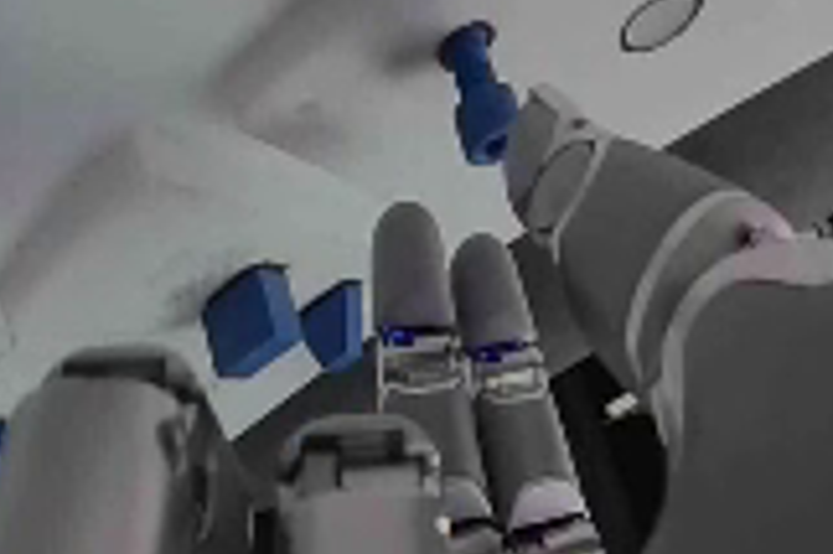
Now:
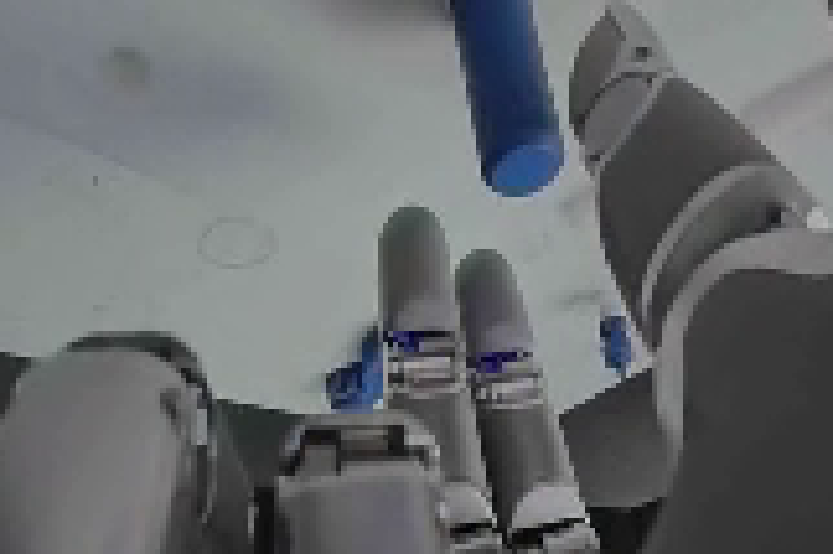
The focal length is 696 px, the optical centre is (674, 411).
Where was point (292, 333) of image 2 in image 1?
out of view
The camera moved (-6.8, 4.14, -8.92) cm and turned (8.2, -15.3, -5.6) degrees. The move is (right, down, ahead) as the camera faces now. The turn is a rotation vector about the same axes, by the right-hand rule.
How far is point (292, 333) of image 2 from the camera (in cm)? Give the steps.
Match in image 1: out of view, so can't triangulate
Depth by eye ≈ 23.2 cm
